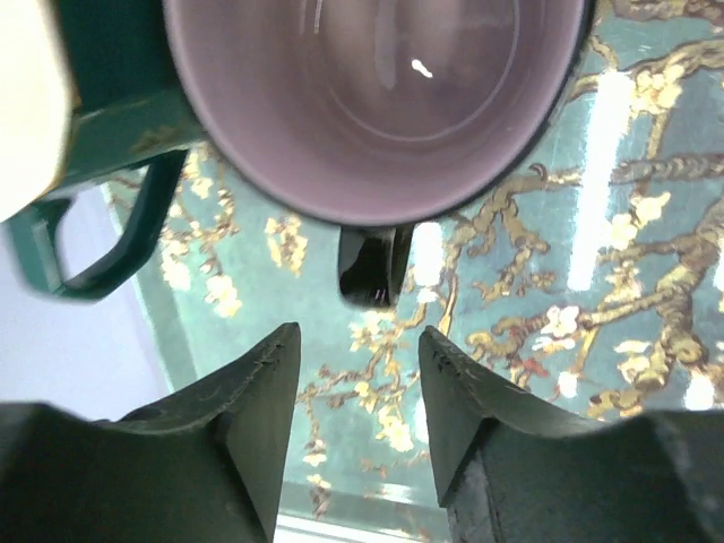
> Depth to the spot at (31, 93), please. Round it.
0.08 m.
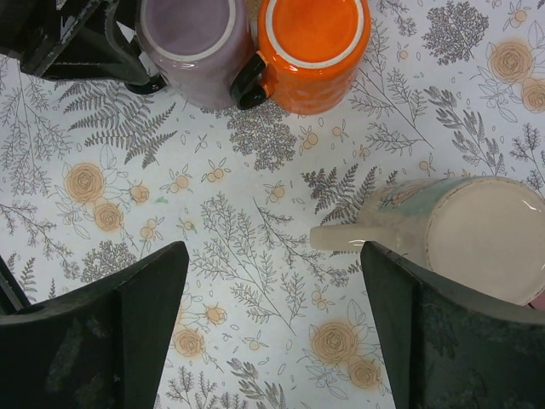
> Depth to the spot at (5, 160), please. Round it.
0.33 m.
